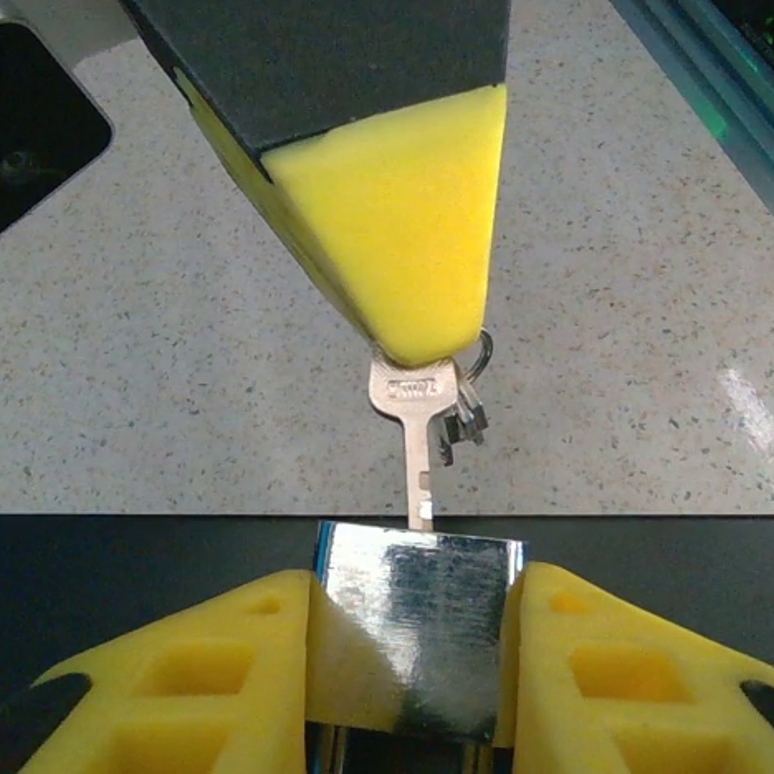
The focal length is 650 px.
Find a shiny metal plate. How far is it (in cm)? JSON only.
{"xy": [407, 607], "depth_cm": 8.5}
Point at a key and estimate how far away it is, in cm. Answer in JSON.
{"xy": [407, 394], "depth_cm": 10.2}
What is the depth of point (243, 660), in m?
0.070
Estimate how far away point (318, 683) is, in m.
0.083
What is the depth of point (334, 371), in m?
0.338
